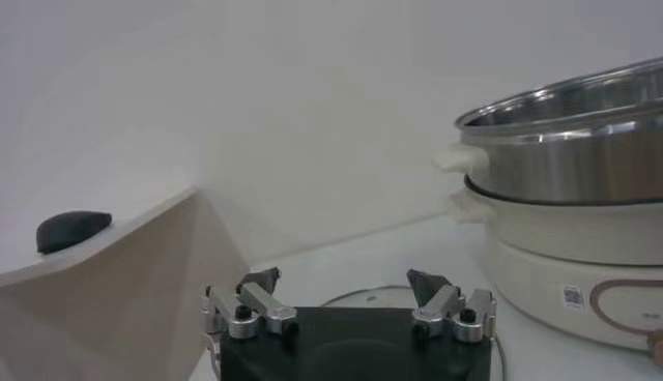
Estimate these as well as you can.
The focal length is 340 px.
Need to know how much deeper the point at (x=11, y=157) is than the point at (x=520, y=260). About 384 mm
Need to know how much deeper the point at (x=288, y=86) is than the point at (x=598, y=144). About 394 mm
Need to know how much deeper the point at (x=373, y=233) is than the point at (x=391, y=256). About 112 mm
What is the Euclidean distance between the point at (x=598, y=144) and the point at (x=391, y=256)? About 389 mm
